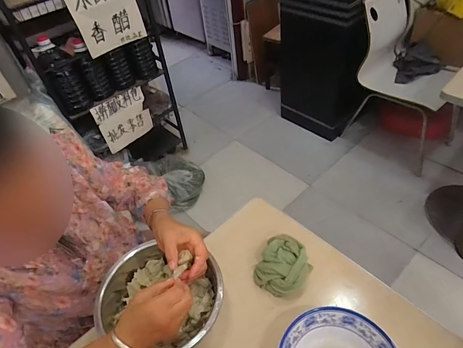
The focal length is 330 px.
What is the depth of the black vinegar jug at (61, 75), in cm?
149.4
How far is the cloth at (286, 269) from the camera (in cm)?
71.7
